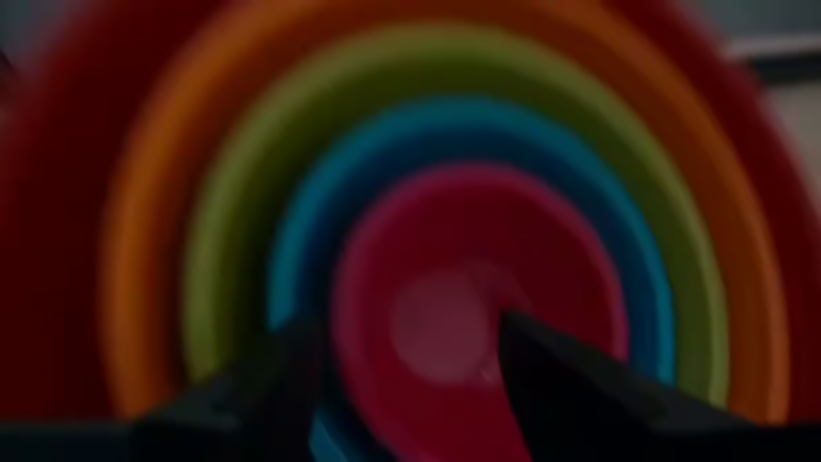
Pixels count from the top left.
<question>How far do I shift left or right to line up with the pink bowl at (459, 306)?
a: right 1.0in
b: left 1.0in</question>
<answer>a</answer>
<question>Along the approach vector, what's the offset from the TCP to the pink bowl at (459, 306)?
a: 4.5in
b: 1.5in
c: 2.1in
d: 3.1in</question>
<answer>d</answer>
